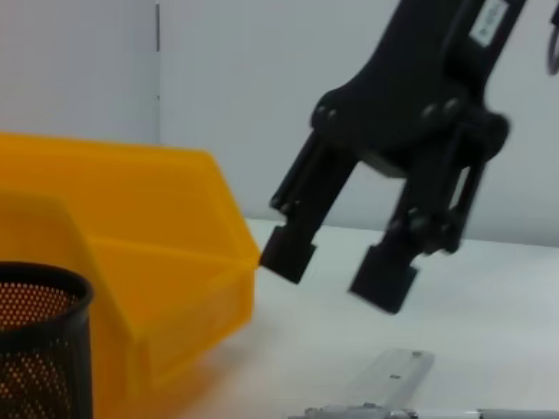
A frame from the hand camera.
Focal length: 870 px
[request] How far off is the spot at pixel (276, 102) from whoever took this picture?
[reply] 83 centimetres.
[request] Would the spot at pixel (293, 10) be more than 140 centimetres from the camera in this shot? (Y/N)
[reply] N.
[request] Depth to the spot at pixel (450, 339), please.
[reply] 55 centimetres.
